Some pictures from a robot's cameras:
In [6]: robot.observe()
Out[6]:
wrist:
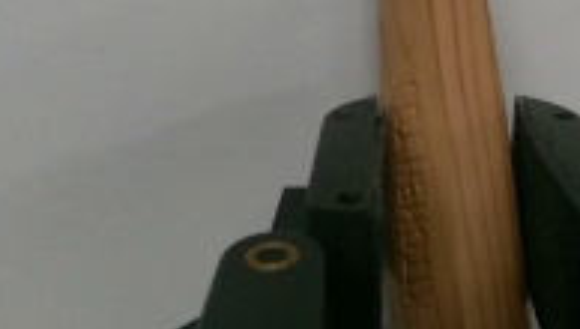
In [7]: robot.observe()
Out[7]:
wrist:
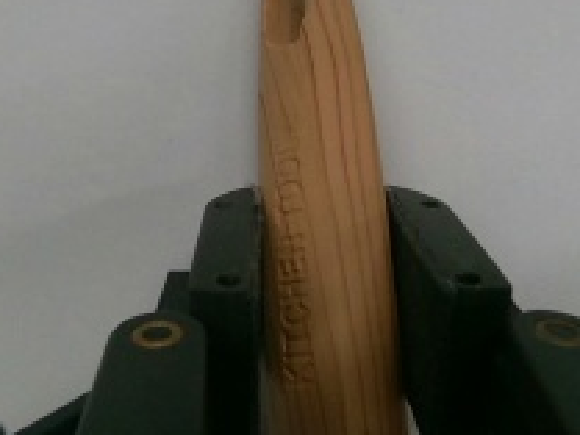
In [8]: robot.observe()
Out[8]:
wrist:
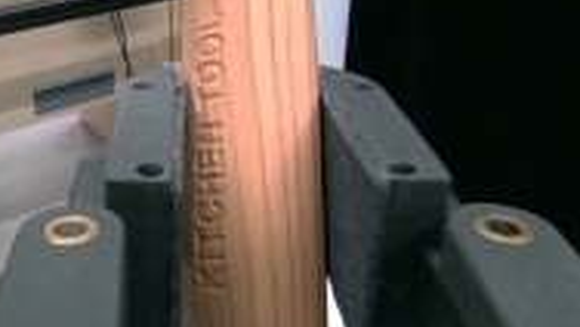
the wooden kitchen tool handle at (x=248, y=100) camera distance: 3.6 inches
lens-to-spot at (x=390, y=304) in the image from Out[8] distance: 3.3 inches
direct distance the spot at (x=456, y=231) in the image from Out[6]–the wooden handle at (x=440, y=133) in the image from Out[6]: 0.5 inches
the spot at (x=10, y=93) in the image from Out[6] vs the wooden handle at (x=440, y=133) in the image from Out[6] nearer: the wooden handle at (x=440, y=133) in the image from Out[6]
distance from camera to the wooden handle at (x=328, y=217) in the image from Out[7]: 3.3 inches
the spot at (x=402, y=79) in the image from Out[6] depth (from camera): 3.5 inches
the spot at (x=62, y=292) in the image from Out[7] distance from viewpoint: 4.2 inches
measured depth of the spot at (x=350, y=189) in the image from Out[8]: 3.4 inches
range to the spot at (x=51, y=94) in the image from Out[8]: 63.3 inches
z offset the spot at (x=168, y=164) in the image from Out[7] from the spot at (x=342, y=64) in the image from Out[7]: 0.9 inches
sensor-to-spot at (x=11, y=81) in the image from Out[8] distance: 59.8 inches
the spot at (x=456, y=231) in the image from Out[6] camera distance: 3.2 inches
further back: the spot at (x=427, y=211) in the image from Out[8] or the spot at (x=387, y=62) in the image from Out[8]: the spot at (x=387, y=62) in the image from Out[8]
